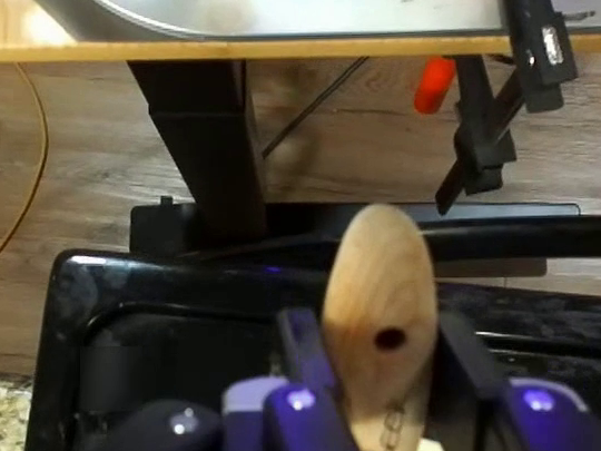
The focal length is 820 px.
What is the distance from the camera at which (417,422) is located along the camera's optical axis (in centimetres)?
16.1

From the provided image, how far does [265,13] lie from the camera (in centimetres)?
42.1

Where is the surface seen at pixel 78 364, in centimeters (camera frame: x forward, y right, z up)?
(36.2, -10.1, -6.3)

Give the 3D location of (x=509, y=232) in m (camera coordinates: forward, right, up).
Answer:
(0.452, 0.111, -0.004)

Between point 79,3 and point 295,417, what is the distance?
14.06 inches

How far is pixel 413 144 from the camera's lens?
133.1cm

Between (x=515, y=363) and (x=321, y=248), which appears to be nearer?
(x=515, y=363)

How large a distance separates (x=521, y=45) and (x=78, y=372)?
25.4 cm

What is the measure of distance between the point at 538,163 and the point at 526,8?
98.8cm

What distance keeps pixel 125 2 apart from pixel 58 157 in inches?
37.99

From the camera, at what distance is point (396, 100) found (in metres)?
1.35

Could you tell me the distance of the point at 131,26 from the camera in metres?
0.43

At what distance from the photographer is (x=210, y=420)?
0.12m

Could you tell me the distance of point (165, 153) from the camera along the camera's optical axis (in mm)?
1338

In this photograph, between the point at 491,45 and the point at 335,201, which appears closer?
the point at 491,45

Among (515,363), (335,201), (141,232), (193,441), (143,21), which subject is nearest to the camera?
(193,441)

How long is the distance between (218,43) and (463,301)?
0.18m

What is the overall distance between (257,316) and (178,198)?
0.97 meters

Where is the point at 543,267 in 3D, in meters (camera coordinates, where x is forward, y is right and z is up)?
(1.292, 0.371, -0.067)

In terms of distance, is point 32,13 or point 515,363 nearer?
point 515,363

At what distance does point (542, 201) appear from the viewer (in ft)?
4.35

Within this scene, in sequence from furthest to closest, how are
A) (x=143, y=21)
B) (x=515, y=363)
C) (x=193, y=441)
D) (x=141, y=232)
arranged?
(x=141, y=232)
(x=143, y=21)
(x=515, y=363)
(x=193, y=441)

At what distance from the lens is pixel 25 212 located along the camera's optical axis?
1.31 meters
